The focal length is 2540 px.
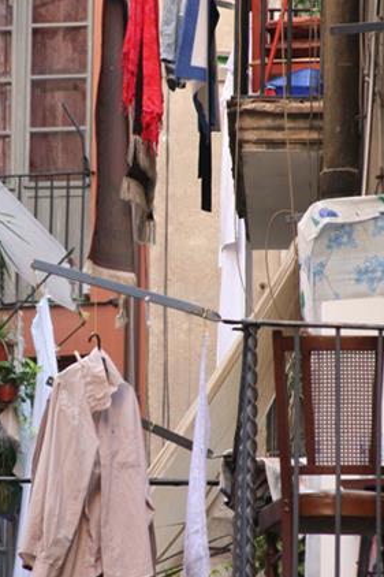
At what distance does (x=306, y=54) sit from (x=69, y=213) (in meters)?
8.68

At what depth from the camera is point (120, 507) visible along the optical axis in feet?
38.4

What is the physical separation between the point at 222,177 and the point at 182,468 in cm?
732

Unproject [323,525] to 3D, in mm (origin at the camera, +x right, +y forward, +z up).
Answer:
(549, 10672, -993)

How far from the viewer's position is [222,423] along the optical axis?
15.9m

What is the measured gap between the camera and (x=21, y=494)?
79.0ft

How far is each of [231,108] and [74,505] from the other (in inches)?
198

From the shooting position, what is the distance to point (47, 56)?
2796 cm

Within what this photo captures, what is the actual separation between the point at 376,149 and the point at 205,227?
1173 cm

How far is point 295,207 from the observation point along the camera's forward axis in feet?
56.6

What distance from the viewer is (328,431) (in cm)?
1075

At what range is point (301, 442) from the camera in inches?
434

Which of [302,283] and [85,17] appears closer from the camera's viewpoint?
[302,283]

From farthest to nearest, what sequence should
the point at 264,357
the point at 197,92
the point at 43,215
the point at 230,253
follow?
the point at 43,215 > the point at 230,253 > the point at 197,92 > the point at 264,357

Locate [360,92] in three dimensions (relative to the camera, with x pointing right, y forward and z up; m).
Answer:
(1.03, 15.61, 1.20)

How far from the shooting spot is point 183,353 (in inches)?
982

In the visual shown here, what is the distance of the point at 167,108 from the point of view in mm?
25661

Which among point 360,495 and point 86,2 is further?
point 86,2

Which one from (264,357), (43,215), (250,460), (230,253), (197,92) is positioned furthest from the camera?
(43,215)

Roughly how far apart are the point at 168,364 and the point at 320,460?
1413 cm

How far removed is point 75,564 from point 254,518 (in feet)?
5.32

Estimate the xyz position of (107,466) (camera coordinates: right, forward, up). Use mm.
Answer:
(-396, 11871, -834)

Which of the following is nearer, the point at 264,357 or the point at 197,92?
the point at 264,357
